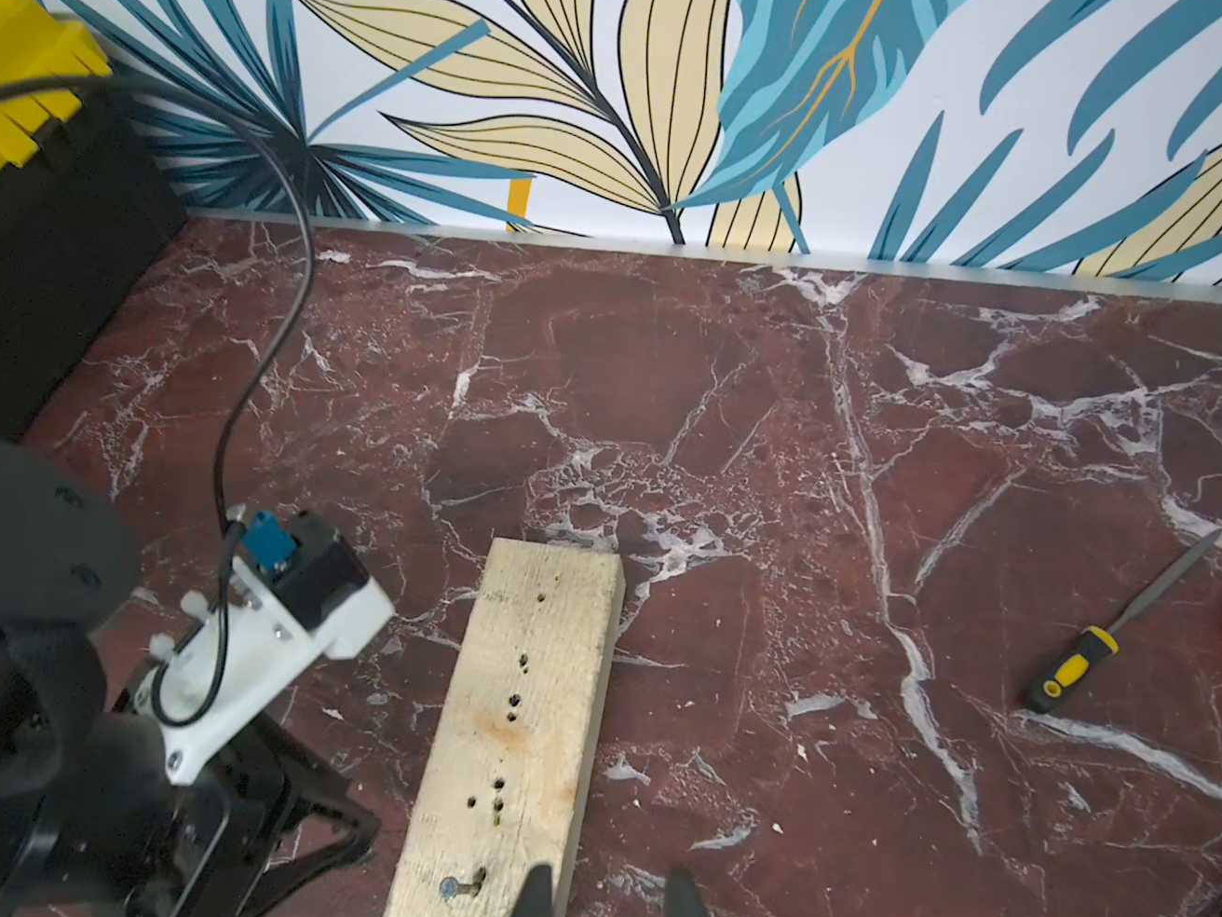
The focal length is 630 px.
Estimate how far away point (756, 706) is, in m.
0.363
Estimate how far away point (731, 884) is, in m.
0.323
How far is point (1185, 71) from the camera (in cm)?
39.8
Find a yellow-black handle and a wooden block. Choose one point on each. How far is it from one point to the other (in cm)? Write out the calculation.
Yellow-black handle: at (1095, 643), depth ~ 34.9 cm
Wooden block: at (505, 783), depth ~ 31.9 cm
Offset in the image plane ~ 32.9 cm
Depth offset = 34.9 - 31.9 = 3.0 cm
Total distance = sqrt(offset in the image plane**2 + depth offset**2) = sqrt(32.9**2 + 3.0**2) = 33.0 cm
